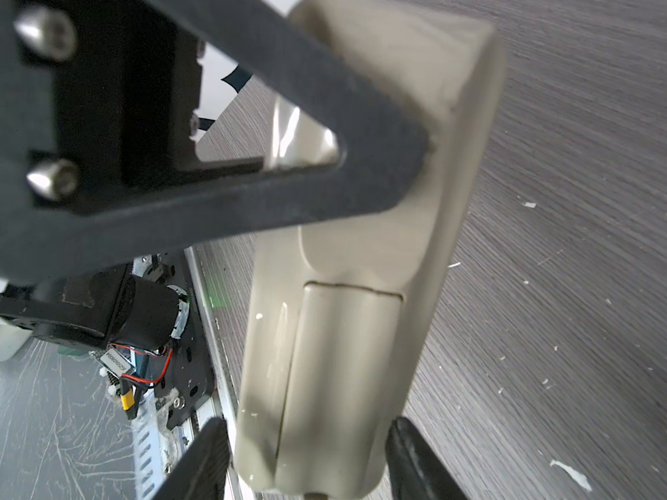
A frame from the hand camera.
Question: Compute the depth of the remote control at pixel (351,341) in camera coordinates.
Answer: I'd say 8.1 cm.

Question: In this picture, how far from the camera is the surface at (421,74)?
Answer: Roughly 6.6 cm.

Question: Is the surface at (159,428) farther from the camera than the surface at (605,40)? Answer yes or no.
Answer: Yes.

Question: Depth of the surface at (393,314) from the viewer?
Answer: It's 8.0 cm away.

